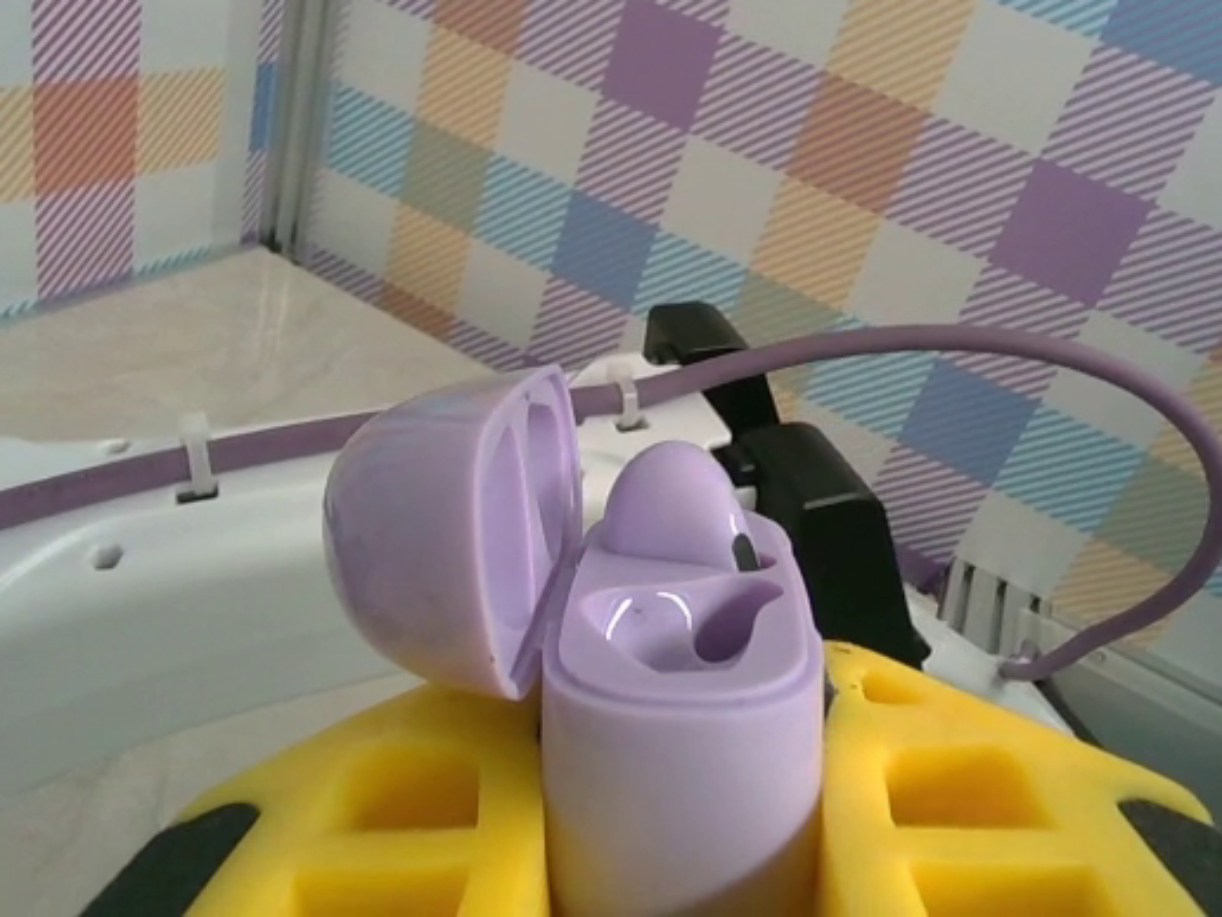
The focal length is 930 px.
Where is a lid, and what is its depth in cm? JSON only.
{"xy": [451, 501], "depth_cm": 6.3}
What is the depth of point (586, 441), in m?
0.214
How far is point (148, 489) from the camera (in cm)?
19.0
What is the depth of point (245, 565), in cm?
18.5
